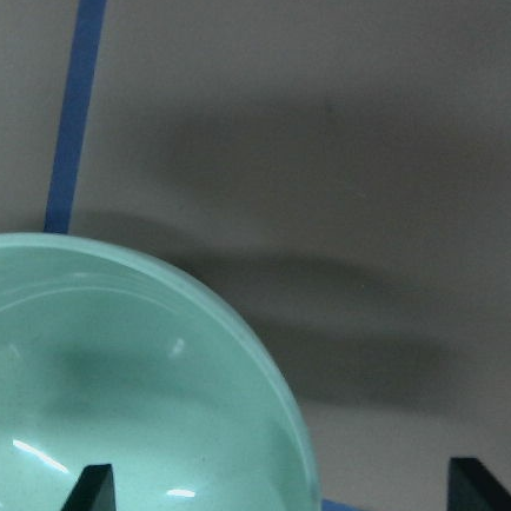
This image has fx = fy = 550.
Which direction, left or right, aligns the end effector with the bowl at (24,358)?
Left.
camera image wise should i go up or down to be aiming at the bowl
Up.
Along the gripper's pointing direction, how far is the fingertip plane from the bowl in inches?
Approx. 1.7 inches.
